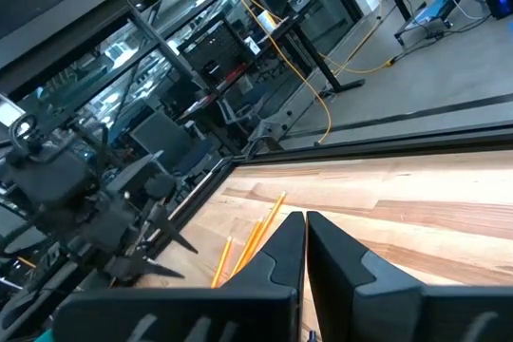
- the orange pencil at (x=228, y=243) distance to camera: 20.4 inches
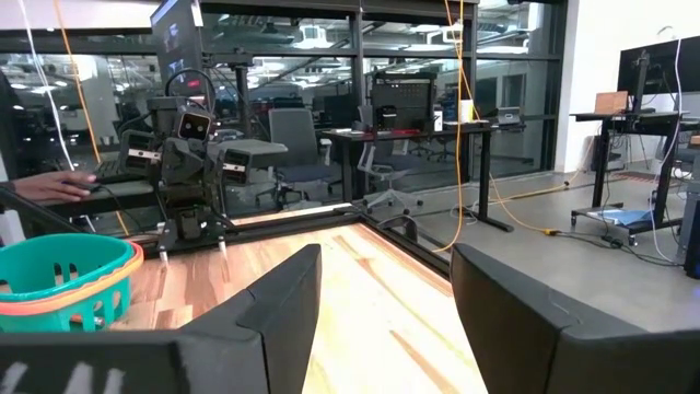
- the basket at (x=85, y=308) distance to camera: 15.8 inches
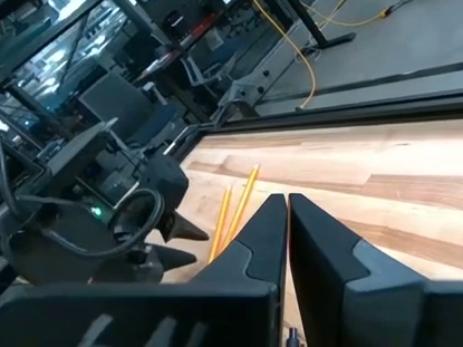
- the thin orange wooden pencil at (x=227, y=195) distance to camera: 20.3 inches
